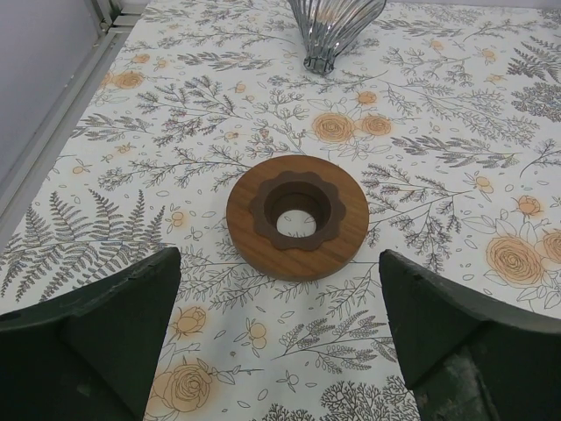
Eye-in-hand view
1. which one is more distant point (484, 47) or point (201, 217)
Tell me briefly.
Point (484, 47) is the farther one.
2. I'm trying to figure out how much farther back point (292, 118) is than point (70, 299). Any idea? Tell me briefly.
Point (292, 118) is 9.4 inches farther back.
3. What's the length of the vector from point (387, 240) to point (139, 304)? Tell me briefly.
It's about 7.6 inches.
4. Which lies at the greater depth: point (80, 175) or point (139, 304)? Tell me briefly.
Point (80, 175) is deeper.
5. Depth reading at point (387, 240)? Tell me briefly.
About 10.1 inches from the camera.
